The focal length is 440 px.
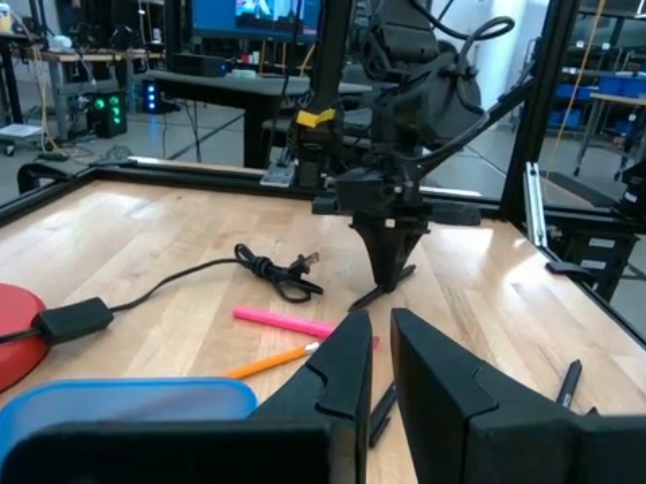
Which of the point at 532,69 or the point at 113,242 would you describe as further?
the point at 532,69

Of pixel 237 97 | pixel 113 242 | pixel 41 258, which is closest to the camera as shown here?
pixel 41 258

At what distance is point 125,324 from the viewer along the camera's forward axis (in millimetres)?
391

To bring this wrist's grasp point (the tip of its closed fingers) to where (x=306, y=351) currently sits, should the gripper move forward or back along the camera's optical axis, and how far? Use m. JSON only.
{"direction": "forward", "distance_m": 0.267}

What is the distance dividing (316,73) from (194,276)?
373 millimetres

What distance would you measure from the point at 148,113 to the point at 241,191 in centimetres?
504.6

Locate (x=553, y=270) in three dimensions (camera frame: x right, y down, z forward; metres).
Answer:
(0.311, 0.039, 0.574)

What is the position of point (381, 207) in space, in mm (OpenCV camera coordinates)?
(55, -32, 408)

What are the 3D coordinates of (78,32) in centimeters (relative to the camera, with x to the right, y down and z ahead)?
(-225.0, -192.9, 406.3)

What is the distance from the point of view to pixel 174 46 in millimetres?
1221

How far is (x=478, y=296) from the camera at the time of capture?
497mm

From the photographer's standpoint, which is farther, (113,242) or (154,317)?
(113,242)

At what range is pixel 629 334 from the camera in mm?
451

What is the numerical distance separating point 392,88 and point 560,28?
0.400 metres

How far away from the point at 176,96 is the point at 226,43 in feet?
0.674

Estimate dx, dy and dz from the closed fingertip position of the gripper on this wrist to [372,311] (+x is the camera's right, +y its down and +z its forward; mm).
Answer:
(38, 52, 340)

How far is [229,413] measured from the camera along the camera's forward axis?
0.942 ft

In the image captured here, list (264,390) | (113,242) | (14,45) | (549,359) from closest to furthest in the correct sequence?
(264,390)
(549,359)
(113,242)
(14,45)

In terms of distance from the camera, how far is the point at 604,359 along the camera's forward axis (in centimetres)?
40.3

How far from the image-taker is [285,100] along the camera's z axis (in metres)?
1.097

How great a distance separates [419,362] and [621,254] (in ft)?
2.890

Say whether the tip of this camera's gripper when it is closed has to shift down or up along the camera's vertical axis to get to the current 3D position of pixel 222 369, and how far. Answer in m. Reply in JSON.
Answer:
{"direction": "down", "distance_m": 0.082}

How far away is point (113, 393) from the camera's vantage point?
0.272 m

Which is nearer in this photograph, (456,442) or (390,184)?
(456,442)

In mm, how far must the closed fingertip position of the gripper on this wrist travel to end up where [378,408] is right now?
237

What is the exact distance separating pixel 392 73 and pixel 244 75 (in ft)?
3.354

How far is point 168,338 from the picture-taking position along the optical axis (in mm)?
380
